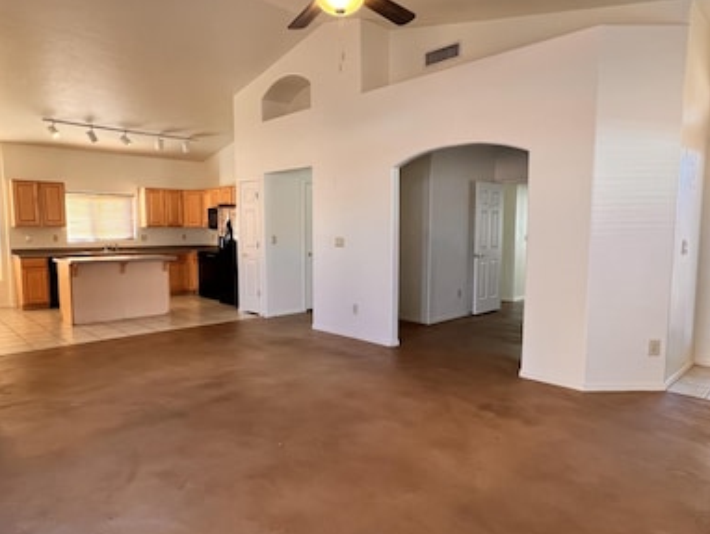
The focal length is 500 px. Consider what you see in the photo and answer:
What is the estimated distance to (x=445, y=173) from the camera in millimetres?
6636

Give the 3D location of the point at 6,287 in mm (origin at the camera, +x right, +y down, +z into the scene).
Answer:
(-5799, 353, 8284)

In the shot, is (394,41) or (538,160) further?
(394,41)

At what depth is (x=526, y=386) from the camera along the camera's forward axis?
13.8ft

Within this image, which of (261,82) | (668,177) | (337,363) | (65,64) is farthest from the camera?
(261,82)

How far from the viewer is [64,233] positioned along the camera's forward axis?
8819 mm

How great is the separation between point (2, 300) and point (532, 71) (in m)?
8.66

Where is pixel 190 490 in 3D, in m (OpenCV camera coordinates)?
(-0.85, 1.16, 2.55)

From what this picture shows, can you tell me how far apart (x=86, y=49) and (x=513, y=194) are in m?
6.17

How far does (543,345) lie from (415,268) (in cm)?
272

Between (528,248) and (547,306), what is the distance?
53 centimetres

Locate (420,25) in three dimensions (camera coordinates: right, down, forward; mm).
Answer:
(715, -2612, 5494)

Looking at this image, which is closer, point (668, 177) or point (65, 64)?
point (668, 177)

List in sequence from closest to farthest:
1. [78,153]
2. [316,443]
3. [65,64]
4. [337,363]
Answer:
[316,443], [337,363], [65,64], [78,153]

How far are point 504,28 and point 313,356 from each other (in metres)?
3.76

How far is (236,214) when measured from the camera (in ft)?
26.0

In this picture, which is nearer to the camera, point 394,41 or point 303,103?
point 394,41

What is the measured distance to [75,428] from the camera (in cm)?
332

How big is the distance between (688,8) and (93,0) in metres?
5.14

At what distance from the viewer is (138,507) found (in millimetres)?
2396

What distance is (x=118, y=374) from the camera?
451 centimetres

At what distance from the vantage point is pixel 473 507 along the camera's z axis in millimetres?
2406

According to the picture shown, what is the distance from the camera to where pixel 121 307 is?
714cm
